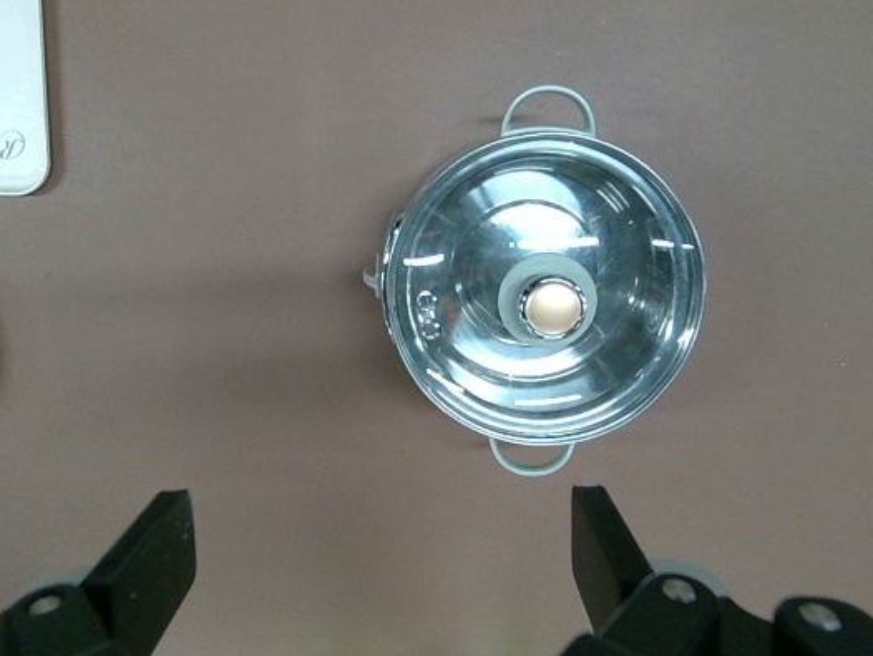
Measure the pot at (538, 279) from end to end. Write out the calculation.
Actual size ≈ 24.3 cm
Endpoints: (429, 398), (659, 178)
Size in pixels = √((659 − 429)² + (398 − 178)²) = 318 px
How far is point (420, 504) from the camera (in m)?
0.652
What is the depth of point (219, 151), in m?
0.617
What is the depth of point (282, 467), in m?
0.654
